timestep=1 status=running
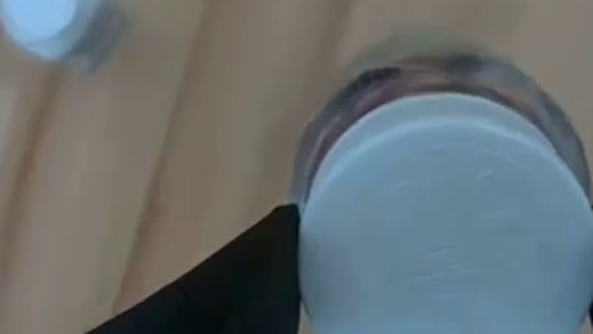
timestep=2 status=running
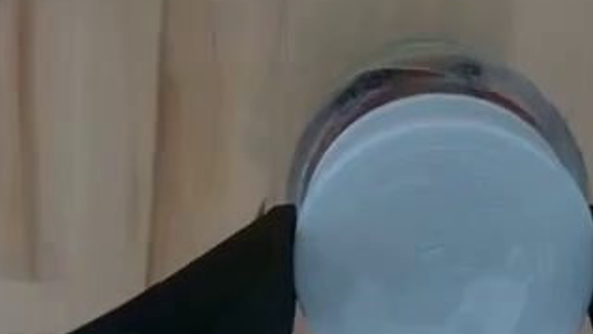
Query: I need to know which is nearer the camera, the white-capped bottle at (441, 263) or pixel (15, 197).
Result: The white-capped bottle at (441, 263)
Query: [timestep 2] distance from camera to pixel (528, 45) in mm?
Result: 213mm
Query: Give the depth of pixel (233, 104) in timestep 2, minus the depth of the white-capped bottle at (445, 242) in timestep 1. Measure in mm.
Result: 281mm
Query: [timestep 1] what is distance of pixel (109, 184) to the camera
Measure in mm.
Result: 419mm
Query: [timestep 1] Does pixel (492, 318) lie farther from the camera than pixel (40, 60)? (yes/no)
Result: No
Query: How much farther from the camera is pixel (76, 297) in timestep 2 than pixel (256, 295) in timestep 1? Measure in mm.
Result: 328mm
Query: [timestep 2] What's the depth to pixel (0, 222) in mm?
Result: 397mm
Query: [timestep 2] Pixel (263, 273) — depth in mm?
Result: 84mm
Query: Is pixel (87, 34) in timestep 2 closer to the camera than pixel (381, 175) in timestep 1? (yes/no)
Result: No
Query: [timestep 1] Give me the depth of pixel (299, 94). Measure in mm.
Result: 420mm
